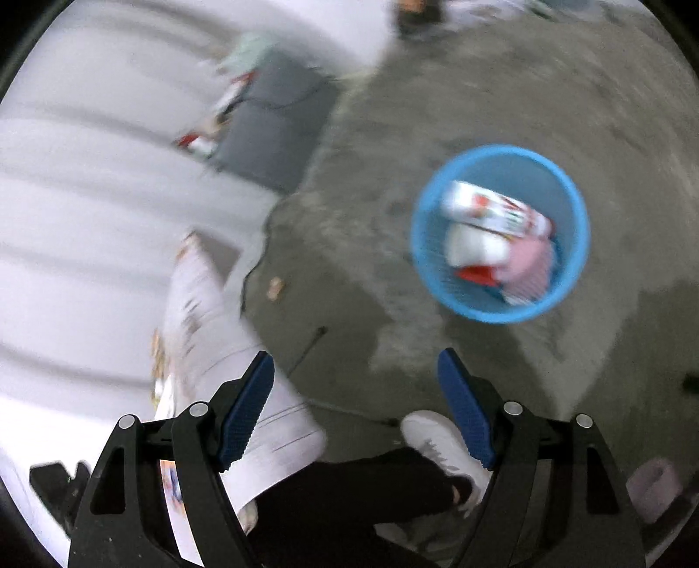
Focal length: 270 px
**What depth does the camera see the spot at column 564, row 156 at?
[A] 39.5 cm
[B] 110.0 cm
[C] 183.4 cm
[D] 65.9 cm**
[A]

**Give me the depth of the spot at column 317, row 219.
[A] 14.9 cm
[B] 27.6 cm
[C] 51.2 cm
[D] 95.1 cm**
[D]

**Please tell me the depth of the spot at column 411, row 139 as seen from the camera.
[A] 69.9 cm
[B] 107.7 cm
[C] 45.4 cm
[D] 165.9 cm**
[A]

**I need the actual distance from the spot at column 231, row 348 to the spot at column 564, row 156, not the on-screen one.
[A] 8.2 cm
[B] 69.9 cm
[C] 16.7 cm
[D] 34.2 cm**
[B]

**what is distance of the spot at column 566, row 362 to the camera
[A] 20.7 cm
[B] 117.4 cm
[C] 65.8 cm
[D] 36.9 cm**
[D]

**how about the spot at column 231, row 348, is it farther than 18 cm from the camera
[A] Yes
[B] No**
[A]

